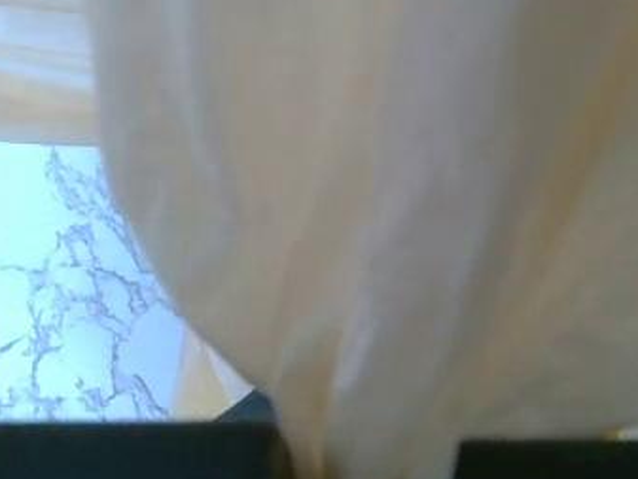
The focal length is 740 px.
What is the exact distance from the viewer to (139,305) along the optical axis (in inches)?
13.41

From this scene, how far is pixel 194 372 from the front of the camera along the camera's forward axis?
0.335m

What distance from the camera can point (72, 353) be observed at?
346 mm

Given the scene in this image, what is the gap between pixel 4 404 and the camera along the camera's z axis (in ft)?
1.153

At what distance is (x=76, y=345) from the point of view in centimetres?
34.6

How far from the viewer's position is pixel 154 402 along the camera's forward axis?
0.338m

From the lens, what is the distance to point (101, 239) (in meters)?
0.345

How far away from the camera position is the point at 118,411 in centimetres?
34.2
